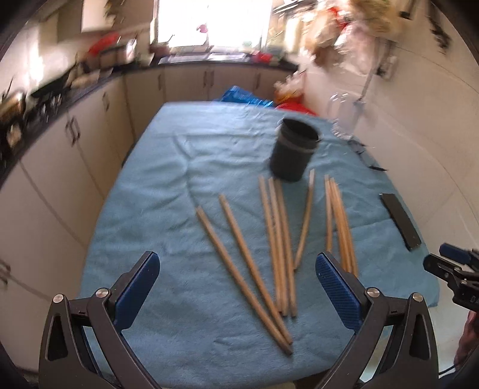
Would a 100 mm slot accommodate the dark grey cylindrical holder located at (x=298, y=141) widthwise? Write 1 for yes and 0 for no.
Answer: 1
